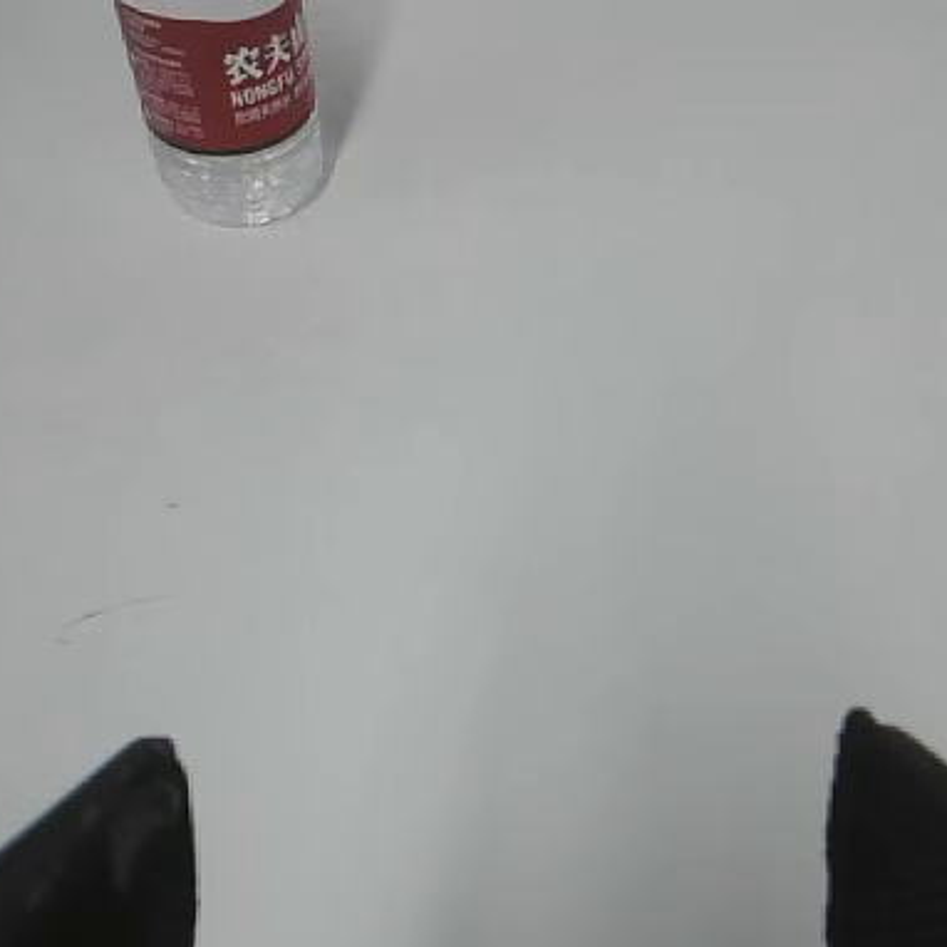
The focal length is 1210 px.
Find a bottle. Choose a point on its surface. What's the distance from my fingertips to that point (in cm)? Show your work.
Where the fingertips would meet: pixel (512, 806), depth ≈ 12.1 cm
Bottle: pixel (224, 73), depth ≈ 41.6 cm
Ahead = object depth − fingertip depth = 41.6 − 12.1 = 29.5 cm
Right of the fingertips ≈ -10.1 cm
Down from the fingertips ≈ -18.8 cm
Straight-line distance = √(ahead² + right² + down²) = √(29.5² + (-10.1)² + (-18.8)²) = 36.4 cm
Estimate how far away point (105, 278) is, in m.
0.45
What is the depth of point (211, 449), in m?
0.41
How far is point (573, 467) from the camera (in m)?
0.41
